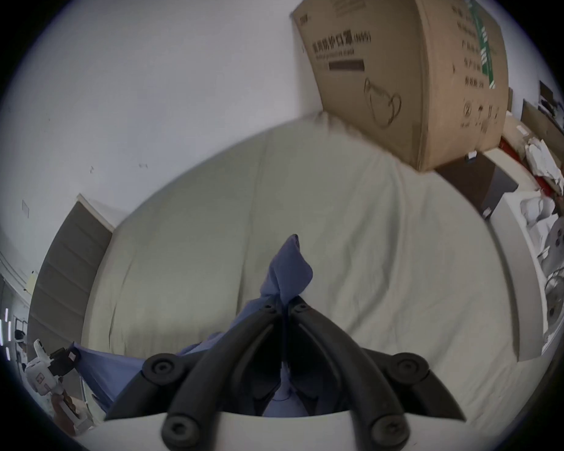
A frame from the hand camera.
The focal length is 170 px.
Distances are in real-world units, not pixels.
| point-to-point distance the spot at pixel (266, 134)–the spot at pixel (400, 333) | 75.5 cm |
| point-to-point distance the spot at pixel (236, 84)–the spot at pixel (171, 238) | 65.1 cm |
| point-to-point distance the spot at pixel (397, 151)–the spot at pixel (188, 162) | 86.4 cm |
